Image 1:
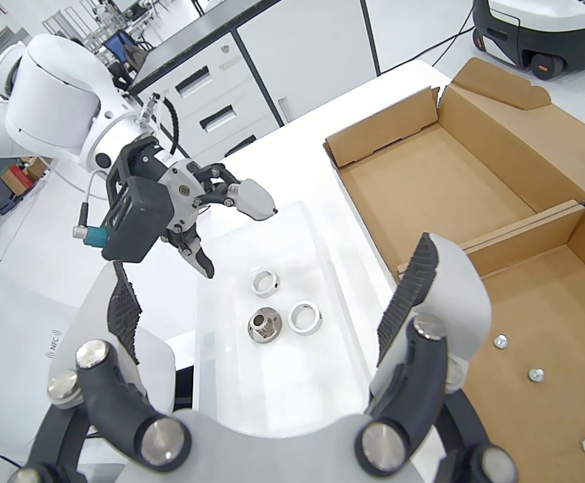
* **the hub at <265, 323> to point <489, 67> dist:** 591 millimetres
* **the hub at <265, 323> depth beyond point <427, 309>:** 349 millimetres
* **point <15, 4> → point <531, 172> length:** 7202 millimetres
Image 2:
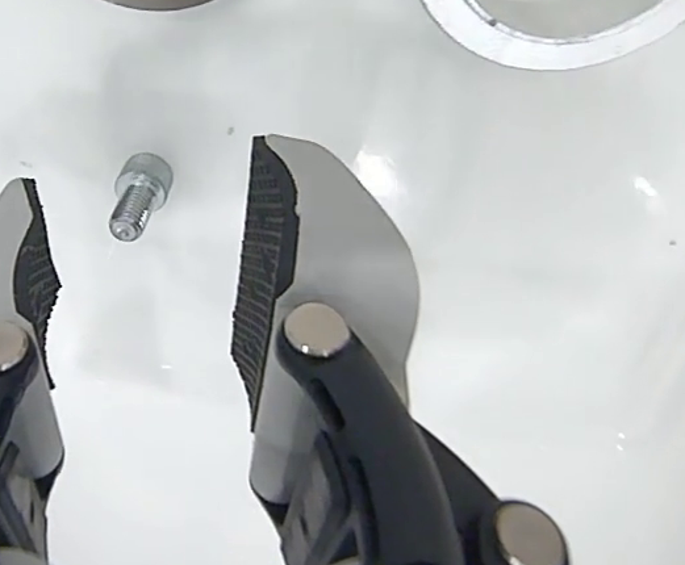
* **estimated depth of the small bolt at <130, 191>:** 135 millimetres
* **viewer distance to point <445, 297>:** 164 millimetres
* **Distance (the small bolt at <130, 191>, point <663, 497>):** 180 millimetres
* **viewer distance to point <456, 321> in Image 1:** 78 millimetres
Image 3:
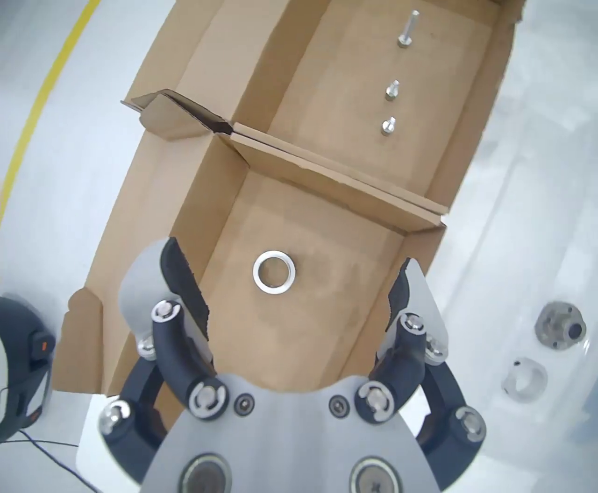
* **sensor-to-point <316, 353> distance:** 262 millimetres
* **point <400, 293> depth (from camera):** 100 millimetres
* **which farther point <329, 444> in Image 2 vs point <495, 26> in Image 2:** point <495, 26> in Image 2
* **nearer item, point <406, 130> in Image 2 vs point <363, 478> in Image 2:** point <363, 478> in Image 2
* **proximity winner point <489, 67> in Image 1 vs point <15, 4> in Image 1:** point <489, 67> in Image 1
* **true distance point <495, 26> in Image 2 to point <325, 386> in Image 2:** 63 millimetres
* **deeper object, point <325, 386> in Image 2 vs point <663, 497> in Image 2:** point <663, 497> in Image 2
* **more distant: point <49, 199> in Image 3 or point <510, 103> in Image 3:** point <49, 199> in Image 3
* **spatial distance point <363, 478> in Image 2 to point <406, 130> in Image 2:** 78 millimetres
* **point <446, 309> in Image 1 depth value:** 80 millimetres
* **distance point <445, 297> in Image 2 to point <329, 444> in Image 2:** 89 millimetres
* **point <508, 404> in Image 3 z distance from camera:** 238 millimetres
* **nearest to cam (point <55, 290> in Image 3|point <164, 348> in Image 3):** point <164, 348> in Image 3
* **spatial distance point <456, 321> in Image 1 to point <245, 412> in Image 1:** 393 millimetres
